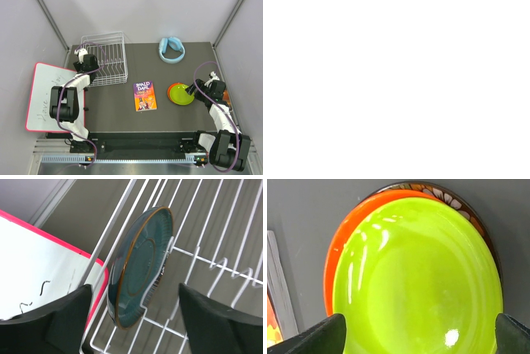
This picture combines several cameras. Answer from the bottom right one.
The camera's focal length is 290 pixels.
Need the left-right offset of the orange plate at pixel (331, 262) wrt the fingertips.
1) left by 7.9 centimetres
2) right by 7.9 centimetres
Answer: 1
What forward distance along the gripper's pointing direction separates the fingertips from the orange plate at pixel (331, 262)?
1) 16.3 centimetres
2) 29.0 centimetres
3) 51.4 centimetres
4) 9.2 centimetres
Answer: 4
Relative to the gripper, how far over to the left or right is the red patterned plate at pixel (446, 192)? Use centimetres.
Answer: right by 1.7 centimetres
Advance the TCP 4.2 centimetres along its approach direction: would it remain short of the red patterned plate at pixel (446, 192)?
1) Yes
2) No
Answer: 1
